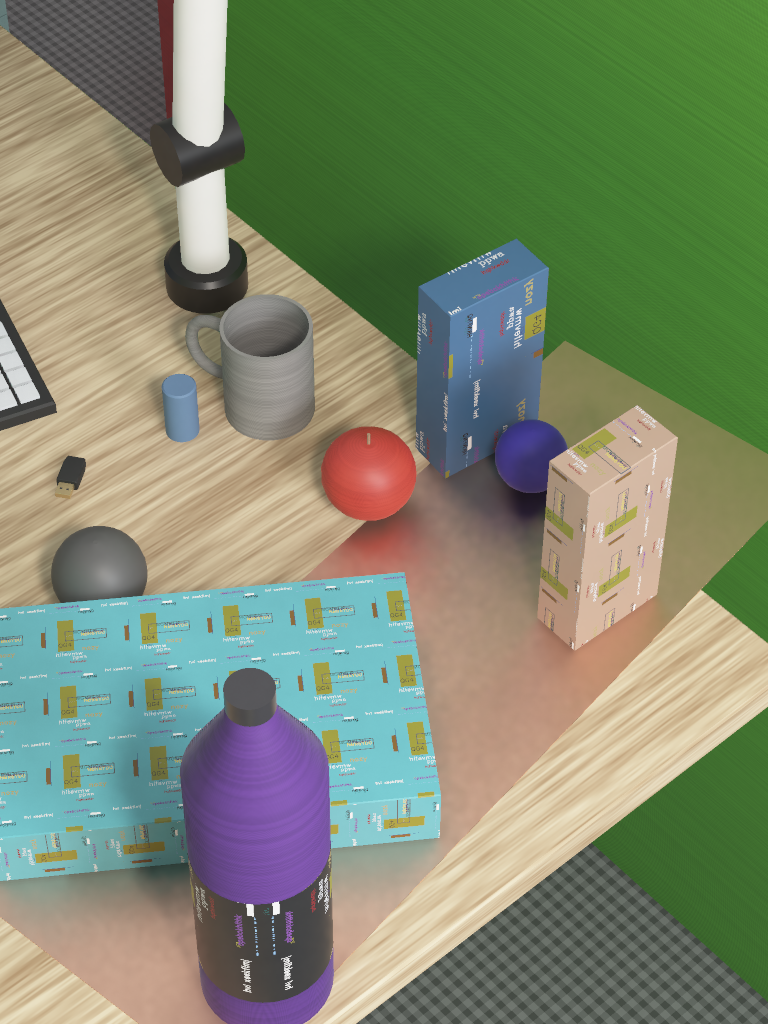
Question: Estimate the distance between the camera and the box near (479, 355). I need it in metres. Just the number.
Answer: 1.86

Question: Estimate the distance between the camera and the bottle near (259, 858). I need it in metres. Just the number.
Answer: 1.47

Question: Estimate the distance between the camera and the cylinder near (180, 407). I need it in metres. Just the number.
Answer: 1.94

Question: Estimate the distance between the camera and point (367, 485). I need it in metres. Just the number.
Answer: 1.87

Question: Estimate the distance between the camera and point (249, 734). I need it in metres. Just the number.
Answer: 1.42

Question: Estimate the distance between the camera and point (687, 147). I need it in metres. Just the number.
Answer: 2.04

Question: What's the distance to point (250, 68) from the camera position? I need it in metres. Just the number.
Answer: 2.53

Question: What is the Euclidean distance between the bottle near (259, 858) and the cylinder near (180, 407)? I need it in metres. Just the number.
Answer: 0.55

